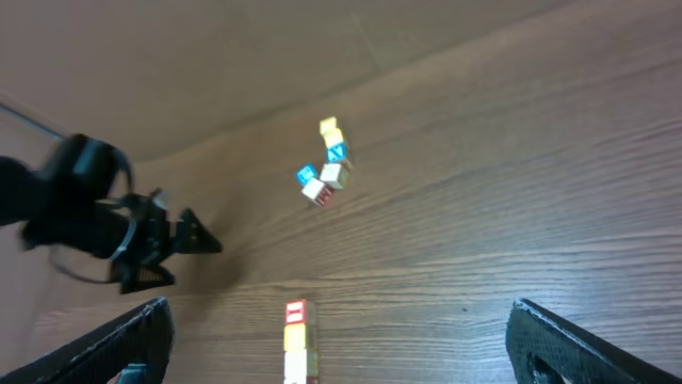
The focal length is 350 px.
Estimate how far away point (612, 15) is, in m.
0.471
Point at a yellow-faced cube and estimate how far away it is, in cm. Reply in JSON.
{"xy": [299, 332], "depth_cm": 43.7}
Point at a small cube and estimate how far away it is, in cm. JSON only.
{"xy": [335, 174], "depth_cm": 53.6}
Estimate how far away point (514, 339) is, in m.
0.092
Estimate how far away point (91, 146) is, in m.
0.416
